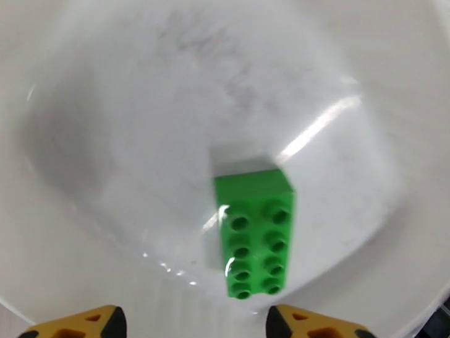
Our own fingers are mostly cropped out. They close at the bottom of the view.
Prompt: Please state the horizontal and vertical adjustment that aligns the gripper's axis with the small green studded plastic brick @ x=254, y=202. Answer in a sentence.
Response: Aligning the claw with the small green studded plastic brick @ x=254, y=202 in the gripper frame takes 2.0 centimetres to the right and 3.1 centimetres up.

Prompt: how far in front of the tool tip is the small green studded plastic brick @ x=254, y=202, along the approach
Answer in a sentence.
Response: The approach depth from the fingertips to the small green studded plastic brick @ x=254, y=202 is about 3.7 centimetres.

